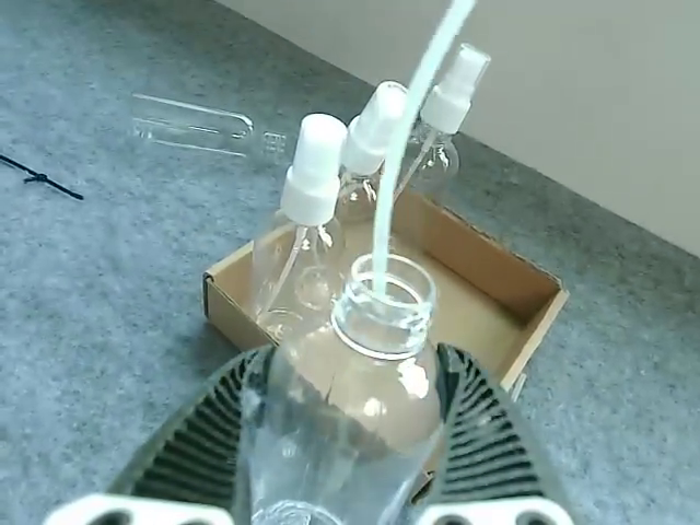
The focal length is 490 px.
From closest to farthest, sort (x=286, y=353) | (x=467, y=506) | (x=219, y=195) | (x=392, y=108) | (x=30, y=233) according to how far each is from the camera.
(x=467, y=506) < (x=286, y=353) < (x=392, y=108) < (x=30, y=233) < (x=219, y=195)

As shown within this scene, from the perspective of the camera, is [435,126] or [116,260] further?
[116,260]

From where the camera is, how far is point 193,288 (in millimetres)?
292

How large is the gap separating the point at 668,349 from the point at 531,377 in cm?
11.8

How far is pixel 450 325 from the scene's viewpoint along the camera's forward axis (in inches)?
12.29

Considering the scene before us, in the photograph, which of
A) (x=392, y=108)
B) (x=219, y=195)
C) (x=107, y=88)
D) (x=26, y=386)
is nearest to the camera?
(x=392, y=108)

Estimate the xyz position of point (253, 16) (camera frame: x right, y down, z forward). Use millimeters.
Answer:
(-120, -271, 544)

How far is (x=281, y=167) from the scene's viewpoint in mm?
385

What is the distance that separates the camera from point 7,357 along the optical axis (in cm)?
24.1

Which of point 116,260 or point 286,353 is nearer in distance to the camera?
point 286,353

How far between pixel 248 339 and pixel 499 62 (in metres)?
0.33

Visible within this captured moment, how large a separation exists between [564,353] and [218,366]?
0.21m

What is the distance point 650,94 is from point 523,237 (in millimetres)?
148

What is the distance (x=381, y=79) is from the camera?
1.645ft

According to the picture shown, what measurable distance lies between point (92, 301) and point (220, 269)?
0.08 meters

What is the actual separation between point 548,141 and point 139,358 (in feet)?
1.23

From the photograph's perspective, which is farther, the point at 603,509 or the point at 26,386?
the point at 603,509

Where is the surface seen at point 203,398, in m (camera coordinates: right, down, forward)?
(-0.031, 0.026, 0.096)

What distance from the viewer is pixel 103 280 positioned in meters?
0.28

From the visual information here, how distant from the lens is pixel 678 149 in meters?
0.39

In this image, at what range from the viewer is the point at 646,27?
0.36 m

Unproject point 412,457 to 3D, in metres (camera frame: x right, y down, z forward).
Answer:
(0.011, 0.042, 0.108)

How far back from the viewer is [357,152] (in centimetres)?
21.8
